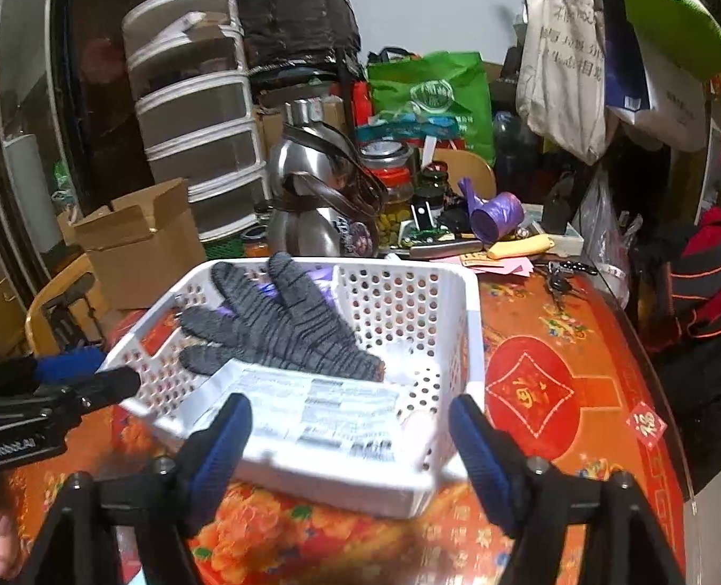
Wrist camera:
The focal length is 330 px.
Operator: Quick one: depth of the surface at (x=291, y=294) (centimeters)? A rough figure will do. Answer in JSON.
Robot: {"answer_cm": 25}
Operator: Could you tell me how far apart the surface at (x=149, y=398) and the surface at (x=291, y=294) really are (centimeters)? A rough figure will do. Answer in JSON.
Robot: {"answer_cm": 19}
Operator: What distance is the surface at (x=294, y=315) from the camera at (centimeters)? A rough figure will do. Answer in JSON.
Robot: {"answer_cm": 26}
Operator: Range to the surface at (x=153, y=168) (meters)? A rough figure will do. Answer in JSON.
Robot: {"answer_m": 0.52}
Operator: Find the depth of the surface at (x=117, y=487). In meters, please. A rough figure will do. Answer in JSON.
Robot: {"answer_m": 0.06}
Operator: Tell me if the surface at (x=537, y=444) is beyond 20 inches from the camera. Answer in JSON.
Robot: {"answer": false}
